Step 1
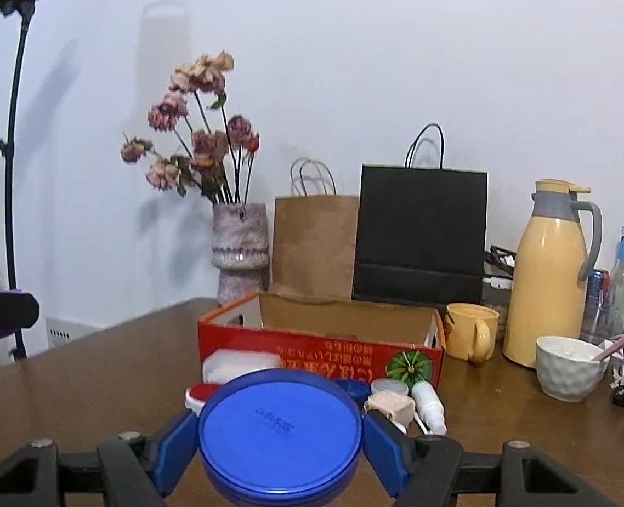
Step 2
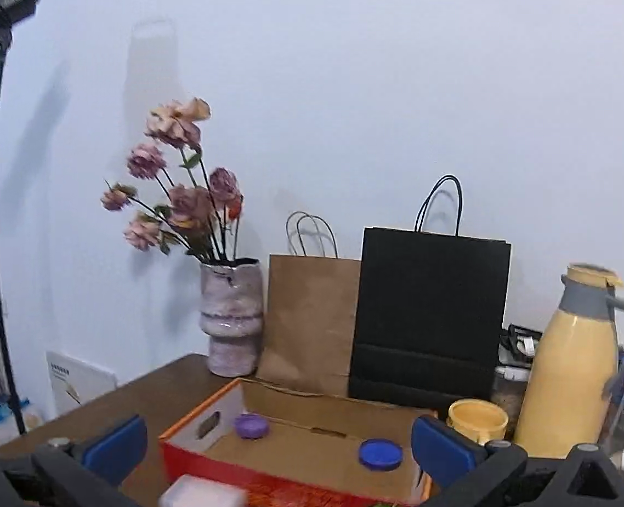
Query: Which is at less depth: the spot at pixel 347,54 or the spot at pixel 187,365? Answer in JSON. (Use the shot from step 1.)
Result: {"value": "spot at pixel 187,365"}
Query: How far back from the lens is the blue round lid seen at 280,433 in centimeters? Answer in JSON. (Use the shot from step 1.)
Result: {"value_cm": 12.4}
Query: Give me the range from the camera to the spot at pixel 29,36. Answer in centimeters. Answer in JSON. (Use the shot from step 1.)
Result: {"value_cm": 126.3}
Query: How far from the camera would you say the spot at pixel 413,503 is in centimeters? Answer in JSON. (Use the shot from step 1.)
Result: {"value_cm": 6.2}
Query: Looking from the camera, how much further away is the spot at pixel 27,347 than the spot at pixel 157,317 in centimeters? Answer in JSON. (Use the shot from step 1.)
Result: {"value_cm": 58.0}
